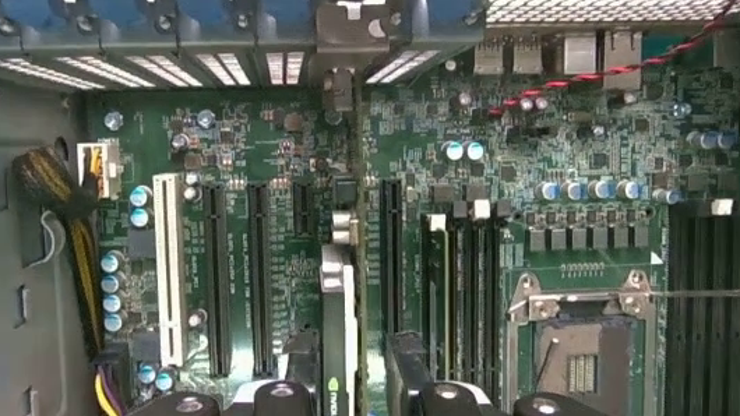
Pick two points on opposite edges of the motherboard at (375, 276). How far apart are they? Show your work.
Real size ~ 27.6 cm
Opposite edges: (104, 311), (670, 240)
Size in the image = sqrt((670 - 104)**2 + (311 - 240)**2) = 570 px
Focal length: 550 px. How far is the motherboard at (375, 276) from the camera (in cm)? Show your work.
Distance = focal length * real size / size in the image = 550 * 27.6 / 570 = 26.6 cm
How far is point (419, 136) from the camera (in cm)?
26.2
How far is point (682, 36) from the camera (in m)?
0.250
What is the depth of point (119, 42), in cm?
14.4
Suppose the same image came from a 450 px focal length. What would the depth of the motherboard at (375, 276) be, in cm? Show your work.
Distance = focal length * real size / size in the image = 450 * 27.6 / 570 = 21.8 cm
